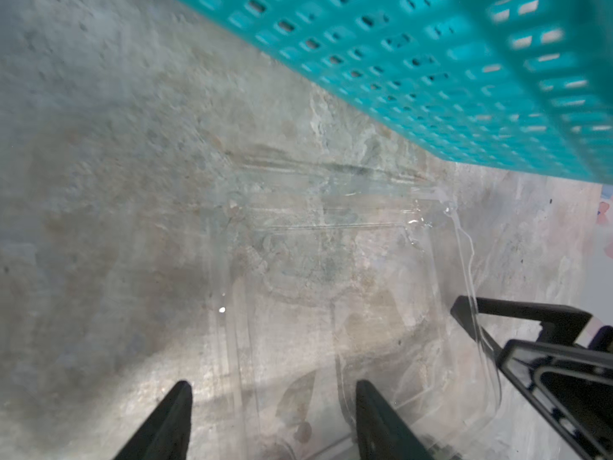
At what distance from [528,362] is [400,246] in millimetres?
99

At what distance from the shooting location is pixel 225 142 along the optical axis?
11.3cm

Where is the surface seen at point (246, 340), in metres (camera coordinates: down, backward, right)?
(0.047, -0.127, -0.028)

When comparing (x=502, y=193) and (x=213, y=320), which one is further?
(x=502, y=193)

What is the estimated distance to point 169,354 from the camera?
10.6cm

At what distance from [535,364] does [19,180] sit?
0.861 feet

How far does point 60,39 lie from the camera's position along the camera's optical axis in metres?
0.08

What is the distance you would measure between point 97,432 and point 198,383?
0.121ft

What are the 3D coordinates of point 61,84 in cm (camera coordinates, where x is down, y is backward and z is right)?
(-4.2, -7.9, -7.5)

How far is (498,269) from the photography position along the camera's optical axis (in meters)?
0.29

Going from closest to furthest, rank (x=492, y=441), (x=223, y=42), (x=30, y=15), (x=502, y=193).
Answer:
(x=30, y=15)
(x=223, y=42)
(x=502, y=193)
(x=492, y=441)

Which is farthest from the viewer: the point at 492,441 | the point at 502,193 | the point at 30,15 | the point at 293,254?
the point at 492,441

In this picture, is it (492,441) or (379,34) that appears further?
(492,441)

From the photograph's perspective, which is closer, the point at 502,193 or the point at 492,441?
the point at 502,193

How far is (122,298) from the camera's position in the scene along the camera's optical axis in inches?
3.71

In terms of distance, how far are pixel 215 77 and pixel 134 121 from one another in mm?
35

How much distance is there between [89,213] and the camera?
3.40 inches

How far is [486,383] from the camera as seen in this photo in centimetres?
29.5

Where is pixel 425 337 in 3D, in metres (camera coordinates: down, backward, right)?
(0.074, -0.220, 0.085)

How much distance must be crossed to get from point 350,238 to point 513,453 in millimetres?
380

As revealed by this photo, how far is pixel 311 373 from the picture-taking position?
0.504 feet

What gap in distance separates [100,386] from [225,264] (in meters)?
0.06

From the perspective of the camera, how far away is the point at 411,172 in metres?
0.19
